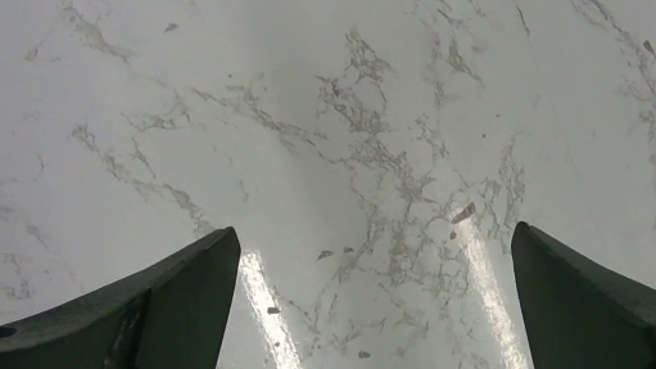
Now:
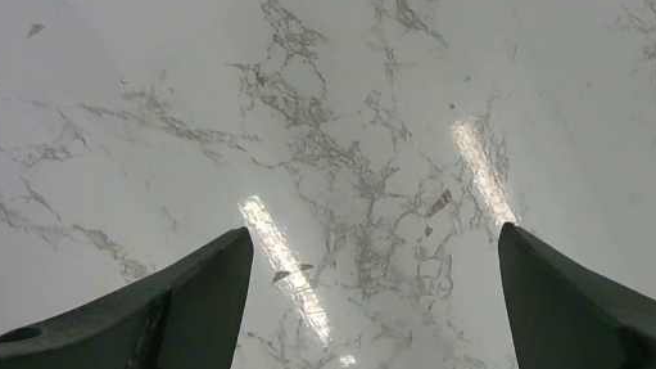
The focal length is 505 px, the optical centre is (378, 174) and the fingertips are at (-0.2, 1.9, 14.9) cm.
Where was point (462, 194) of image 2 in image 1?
[484, 208]
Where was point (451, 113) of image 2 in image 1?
[482, 141]
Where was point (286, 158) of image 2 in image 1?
[346, 156]
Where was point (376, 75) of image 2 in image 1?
[427, 102]
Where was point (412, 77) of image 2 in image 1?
[455, 108]
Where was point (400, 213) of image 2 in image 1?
[431, 216]
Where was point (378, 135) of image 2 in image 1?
[421, 149]
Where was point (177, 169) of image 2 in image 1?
[257, 151]
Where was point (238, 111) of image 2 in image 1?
[314, 112]
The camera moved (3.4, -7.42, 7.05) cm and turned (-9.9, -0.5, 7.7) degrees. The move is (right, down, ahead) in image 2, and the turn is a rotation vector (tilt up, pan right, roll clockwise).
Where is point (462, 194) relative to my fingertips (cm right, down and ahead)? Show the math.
In image 1: (484, 208)
Lens distortion: small
Corrected for the turn = (484, 208) rotated by (9.9, 0.5, -7.7) degrees = (487, 106)
Parallax in y = 106 − 194 = -88 px
Pixels from centre = 106 − 174 = -68 px
Depth = (focal length × move down − pixels from centre × move ahead) ÷ parallax = (505 × (-7.42) − (-68) × 7.05) ÷ (-88) = (-3747.1 − (-479.4)) ÷ (-88) = -3267.7 ÷ (-88) = 37.1 cm
Right of the camera = (x − centre x) × depth ÷ focal length = (462 − 378) × 37.1 ÷ 505 = 6.2 cm
Down from the camera = (y − centre y) × depth ÷ focal length = (194 − 174) × 37.1 ÷ 505 = 1.5 cm
Offset = (right, down, depth) − fingertips = (6.2, 1.5, 37.1) − (-0.2, 1.9, 14.9) = (6.4, -0.4, 22.2) cm
If I closed now, would that point be between the fingertips? no
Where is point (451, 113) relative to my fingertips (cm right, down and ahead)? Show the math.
In image 1: (482, 141)
Lens distortion: small
Corrected for the turn = (482, 141) rotated by (9.9, 0.5, -7.7) degrees = (478, 37)
Parallax in y = 37 − 113 = -76 px
Pixels from centre = 37 − 174 = -137 px
Depth = (focal length × move down − pixels from centre × move ahead) ÷ parallax = (505 × (-7.42) − (-137) × 7.05) ÷ (-76) = (-3747.1 − (-965.85)) ÷ (-76) = -2781.25 ÷ (-76) = 36.6 cm
Right of the camera = (x − centre x) × depth ÷ focal length = (451 − 378) × 36.6 ÷ 505 = 5.3 cm
Down from the camera = (y − centre y) × depth ÷ focal length = (113 − 174) × 36.6 ÷ 505 = -4.4 cm
Offset = (right, down, depth) − fingertips = (5.3, -4.4, 36.6) − (-0.2, 1.9, 14.9) = (5.5, -6.3, 21.7) cm
If I closed now, would that point be between the fingertips? no
